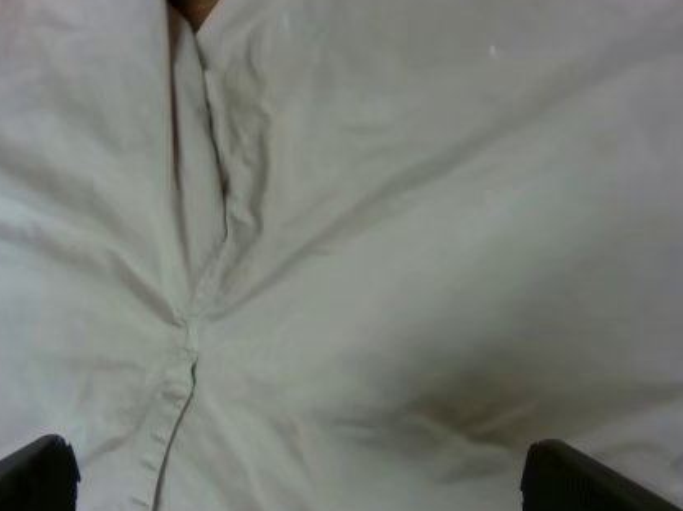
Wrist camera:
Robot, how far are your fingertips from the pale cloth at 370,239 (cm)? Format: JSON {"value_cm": 19.1}
